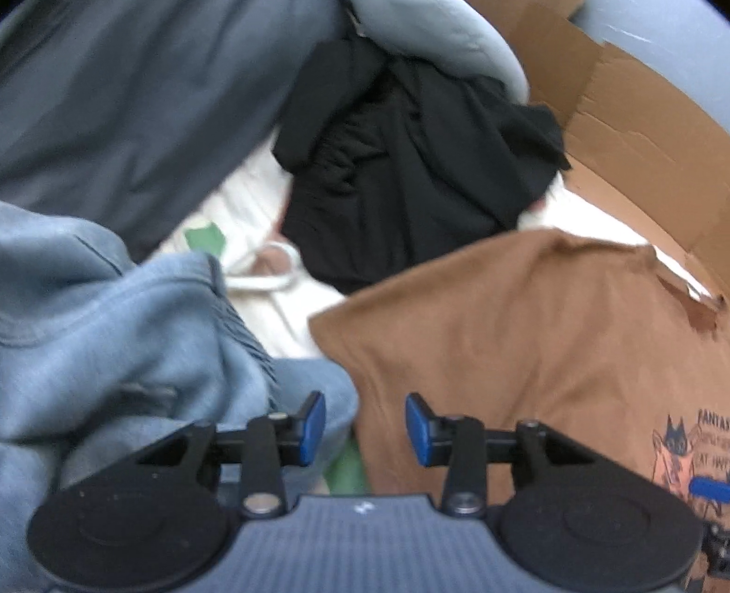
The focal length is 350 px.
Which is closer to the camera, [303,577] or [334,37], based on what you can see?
[303,577]

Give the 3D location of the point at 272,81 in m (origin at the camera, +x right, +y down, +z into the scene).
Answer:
(-0.078, -0.183, 0.251)

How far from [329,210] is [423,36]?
0.186 meters

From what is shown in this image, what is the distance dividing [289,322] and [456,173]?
0.527 feet

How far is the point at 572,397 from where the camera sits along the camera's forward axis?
0.217m

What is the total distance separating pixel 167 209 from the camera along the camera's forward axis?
0.804ft

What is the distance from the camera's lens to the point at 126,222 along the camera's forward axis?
0.218 metres

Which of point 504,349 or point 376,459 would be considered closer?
point 376,459

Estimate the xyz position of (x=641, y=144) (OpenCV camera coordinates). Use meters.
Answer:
(0.426, -0.242, 0.378)

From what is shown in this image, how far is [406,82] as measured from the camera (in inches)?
10.12

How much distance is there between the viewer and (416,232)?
248mm

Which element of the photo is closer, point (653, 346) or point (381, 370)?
point (381, 370)

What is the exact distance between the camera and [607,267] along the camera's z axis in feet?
0.957

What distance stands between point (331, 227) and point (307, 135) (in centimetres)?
7.7

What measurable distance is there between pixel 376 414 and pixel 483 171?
0.190 metres

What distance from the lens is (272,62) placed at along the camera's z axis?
0.788 feet

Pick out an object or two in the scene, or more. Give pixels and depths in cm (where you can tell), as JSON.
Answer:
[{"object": "crumpled black garment", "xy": [414, 177], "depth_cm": 25.0}, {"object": "dark grey garment", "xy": [125, 99], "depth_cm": 18.1}, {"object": "brown T-shirt", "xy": [530, 345], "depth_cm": 23.4}, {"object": "light blue denim garment", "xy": [134, 355]}]

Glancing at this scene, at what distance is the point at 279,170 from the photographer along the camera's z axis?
27.3cm
